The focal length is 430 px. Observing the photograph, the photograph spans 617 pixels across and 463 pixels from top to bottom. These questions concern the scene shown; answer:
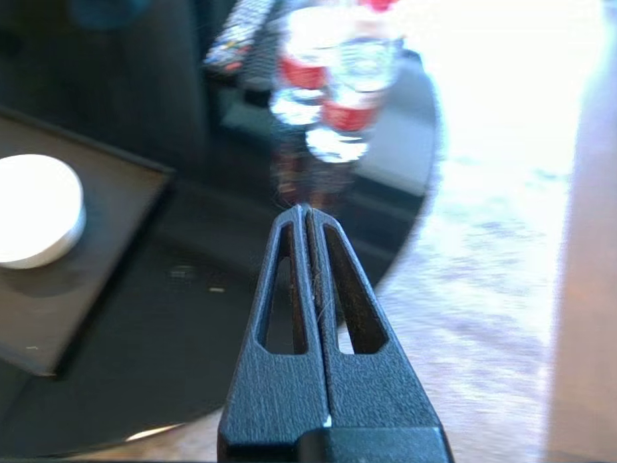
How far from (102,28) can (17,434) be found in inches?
20.98

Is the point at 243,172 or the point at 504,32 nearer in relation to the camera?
the point at 243,172

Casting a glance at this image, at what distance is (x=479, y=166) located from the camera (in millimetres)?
1100

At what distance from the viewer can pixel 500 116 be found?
119.0cm

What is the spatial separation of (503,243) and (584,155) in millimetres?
392

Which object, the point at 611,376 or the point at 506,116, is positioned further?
the point at 506,116

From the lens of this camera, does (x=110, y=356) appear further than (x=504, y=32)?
No

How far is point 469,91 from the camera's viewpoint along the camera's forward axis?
122.1cm

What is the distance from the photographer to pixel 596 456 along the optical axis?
2.679ft

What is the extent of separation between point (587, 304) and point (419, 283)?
1.203ft

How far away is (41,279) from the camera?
404 millimetres

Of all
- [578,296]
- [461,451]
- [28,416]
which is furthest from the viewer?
[578,296]

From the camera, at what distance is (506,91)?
1.240 meters

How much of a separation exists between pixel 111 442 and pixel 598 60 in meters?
1.595

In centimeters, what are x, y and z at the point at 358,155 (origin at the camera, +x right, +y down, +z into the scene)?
(5.8, -8.9, 52.1)

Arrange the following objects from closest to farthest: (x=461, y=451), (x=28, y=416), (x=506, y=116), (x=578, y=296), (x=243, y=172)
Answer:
1. (x=28, y=416)
2. (x=243, y=172)
3. (x=461, y=451)
4. (x=578, y=296)
5. (x=506, y=116)

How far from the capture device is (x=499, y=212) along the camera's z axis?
3.417ft

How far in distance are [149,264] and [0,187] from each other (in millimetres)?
170

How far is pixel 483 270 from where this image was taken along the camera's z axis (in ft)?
3.164

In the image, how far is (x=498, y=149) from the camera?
113.5cm

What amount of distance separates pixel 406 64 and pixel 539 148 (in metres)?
0.701

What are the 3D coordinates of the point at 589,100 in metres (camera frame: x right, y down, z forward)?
(0.782, -0.368, 1.271)

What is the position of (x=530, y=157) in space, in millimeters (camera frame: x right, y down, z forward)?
(558, -185, 1133)
